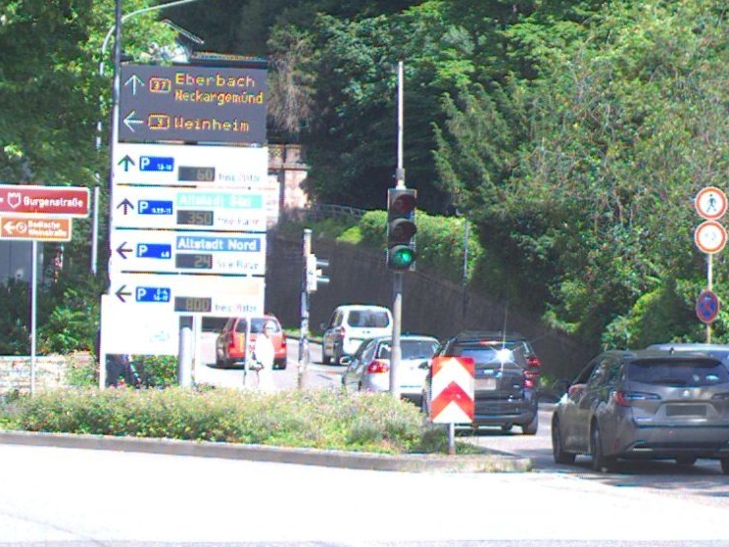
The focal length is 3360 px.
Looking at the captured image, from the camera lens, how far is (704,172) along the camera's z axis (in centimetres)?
6310

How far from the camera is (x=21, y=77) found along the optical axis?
65.1 meters

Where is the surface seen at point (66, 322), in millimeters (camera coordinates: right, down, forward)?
(-6034, 972, 68077)

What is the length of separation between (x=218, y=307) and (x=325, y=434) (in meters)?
4.92

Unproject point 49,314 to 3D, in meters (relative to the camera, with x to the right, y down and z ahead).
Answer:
(-6.38, 0.81, 68.24)

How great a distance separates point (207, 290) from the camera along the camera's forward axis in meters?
46.4

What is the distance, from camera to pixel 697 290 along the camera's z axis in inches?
2497

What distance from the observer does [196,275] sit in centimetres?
4629

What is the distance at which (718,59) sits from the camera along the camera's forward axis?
71047mm

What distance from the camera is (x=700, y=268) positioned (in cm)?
6308

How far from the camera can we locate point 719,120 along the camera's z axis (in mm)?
63584

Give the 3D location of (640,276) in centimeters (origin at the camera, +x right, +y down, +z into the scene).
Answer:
(576, 8, 7015)

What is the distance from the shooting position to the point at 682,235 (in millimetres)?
71161
